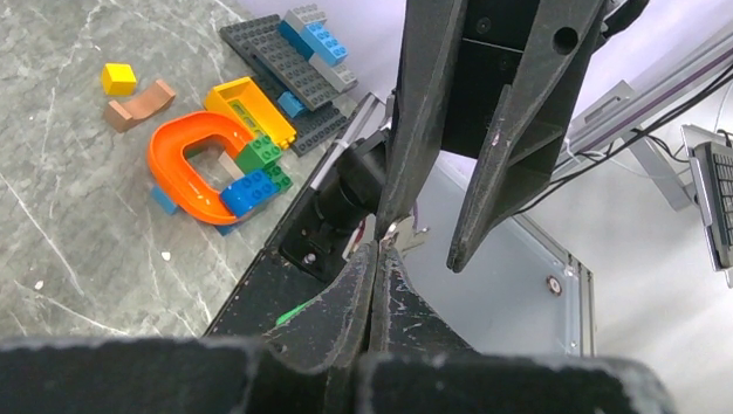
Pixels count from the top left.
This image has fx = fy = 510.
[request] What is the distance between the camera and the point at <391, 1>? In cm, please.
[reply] approx. 75.6 cm
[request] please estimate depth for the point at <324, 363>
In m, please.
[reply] approx. 0.068 m
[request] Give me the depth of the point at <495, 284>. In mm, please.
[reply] approx. 807 mm
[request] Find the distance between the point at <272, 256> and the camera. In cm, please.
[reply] approx. 57.9 cm
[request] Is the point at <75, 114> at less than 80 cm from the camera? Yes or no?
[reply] yes
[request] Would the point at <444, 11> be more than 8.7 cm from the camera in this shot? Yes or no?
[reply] yes
